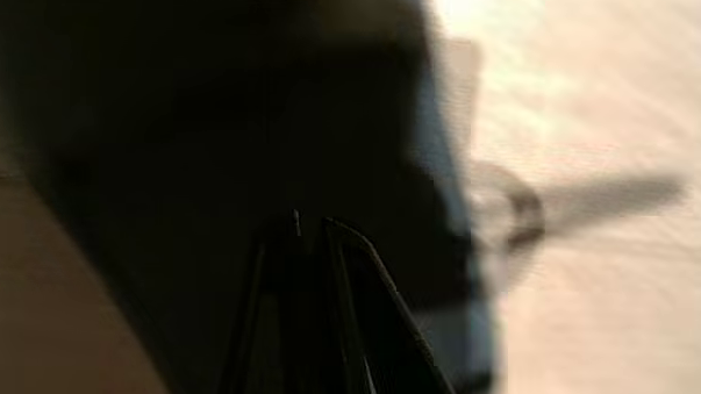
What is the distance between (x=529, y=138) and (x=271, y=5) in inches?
2.83

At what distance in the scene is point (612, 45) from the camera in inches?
7.30

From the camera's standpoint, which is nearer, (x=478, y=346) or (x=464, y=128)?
(x=464, y=128)

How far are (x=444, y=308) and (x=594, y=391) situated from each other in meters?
0.064

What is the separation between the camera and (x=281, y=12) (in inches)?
6.30

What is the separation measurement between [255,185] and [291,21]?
3.7 centimetres

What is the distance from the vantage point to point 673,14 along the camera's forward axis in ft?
0.610

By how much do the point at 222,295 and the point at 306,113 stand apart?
0.049 m

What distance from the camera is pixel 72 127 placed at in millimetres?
157

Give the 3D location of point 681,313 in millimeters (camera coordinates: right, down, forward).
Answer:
(95, 34, 229)

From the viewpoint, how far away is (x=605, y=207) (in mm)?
205

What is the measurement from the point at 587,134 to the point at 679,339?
81 millimetres

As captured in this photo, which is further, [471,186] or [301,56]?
[471,186]

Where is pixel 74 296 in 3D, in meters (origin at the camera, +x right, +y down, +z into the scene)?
(-0.068, 0.024, 0.177)

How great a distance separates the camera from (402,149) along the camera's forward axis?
181 mm

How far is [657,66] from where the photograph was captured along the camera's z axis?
7.50 inches

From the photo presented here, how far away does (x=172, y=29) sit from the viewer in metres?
0.155

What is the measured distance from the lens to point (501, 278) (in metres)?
0.207

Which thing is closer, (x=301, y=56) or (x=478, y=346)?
(x=301, y=56)

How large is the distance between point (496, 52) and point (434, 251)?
5.1 cm

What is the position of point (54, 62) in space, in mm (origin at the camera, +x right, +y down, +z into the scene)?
(-61, -28, 152)
